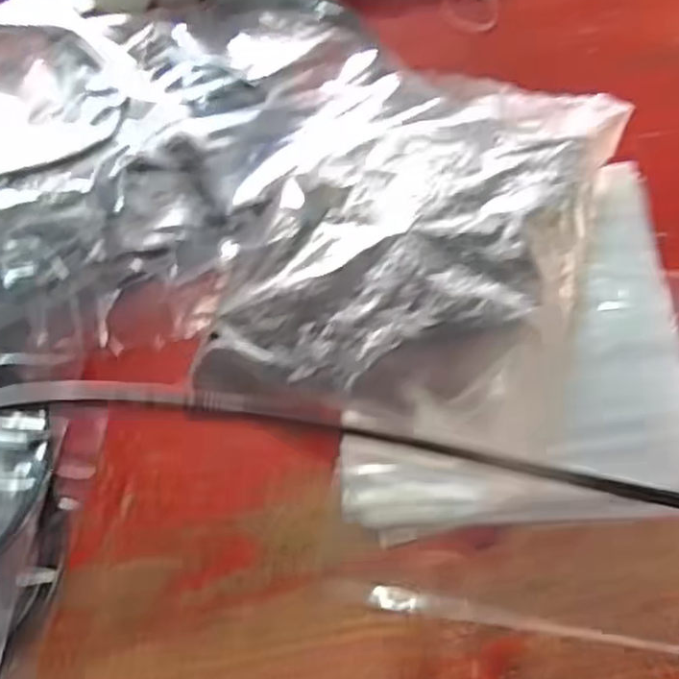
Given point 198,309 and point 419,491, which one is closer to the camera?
point 419,491

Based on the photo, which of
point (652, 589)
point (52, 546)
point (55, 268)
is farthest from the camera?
point (55, 268)

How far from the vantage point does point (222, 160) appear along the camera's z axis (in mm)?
637

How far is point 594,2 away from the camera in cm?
75.1

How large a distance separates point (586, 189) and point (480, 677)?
381mm

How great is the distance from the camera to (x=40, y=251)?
0.583 meters

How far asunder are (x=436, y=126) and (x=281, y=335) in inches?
9.36

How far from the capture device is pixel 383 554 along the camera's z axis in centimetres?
49.6

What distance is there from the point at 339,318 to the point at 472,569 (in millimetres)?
204

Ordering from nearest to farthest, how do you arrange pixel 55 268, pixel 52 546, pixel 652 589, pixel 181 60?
pixel 652 589, pixel 52 546, pixel 55 268, pixel 181 60

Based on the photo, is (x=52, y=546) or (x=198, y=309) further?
(x=198, y=309)

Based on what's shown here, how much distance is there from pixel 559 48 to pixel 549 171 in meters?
0.217

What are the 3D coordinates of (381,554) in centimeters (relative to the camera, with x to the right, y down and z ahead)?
(3.1, 15.3, 49.6)

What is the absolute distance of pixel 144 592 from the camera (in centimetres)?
50.2

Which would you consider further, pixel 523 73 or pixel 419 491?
pixel 523 73

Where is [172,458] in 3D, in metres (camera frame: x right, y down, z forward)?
(-0.123, 0.092, 0.555)

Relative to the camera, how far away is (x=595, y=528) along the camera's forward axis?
18.99 inches

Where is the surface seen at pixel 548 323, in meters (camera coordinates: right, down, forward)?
(0.152, -0.010, 0.509)

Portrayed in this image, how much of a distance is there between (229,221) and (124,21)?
26.5cm

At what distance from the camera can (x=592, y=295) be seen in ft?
1.882

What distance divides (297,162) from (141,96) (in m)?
0.140

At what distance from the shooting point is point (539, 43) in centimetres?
72.7

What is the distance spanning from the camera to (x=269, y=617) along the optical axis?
19.19 inches
